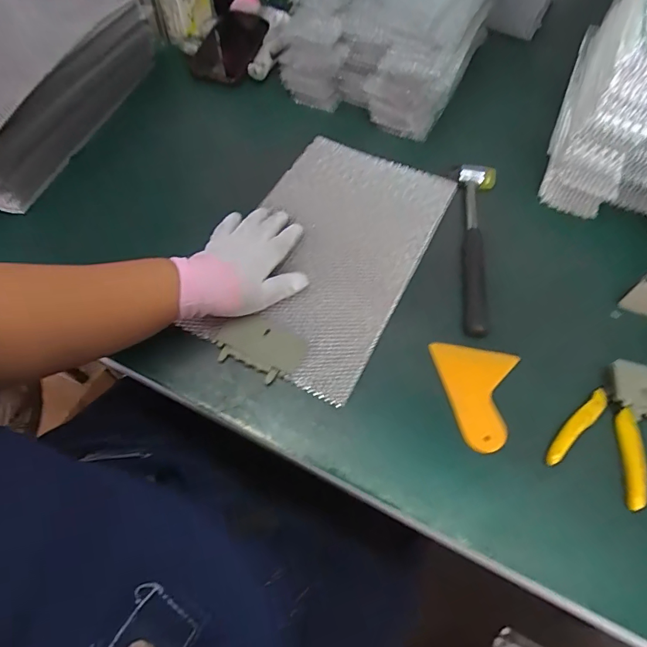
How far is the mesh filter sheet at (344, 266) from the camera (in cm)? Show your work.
Endpoints: (383, 158), (266, 384)
True span ≈ 29.1 cm
Span in the image = √((383 − 266)² + (384 − 158)²) = 254 px
Focal length ≈ 450 px
Distance = focal length × true span / span in the image = 450 × 29.1 / 254 = 51.6 cm
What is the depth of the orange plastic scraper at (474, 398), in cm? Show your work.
Endpoints: (476, 348), (477, 452)
True span ≈ 9.9 cm
Span in the image = √((477 − 476)² + (452 − 348)²) = 104 px
Distance = focal length × true span / span in the image = 450 × 9.9 / 104 = 42.8 cm
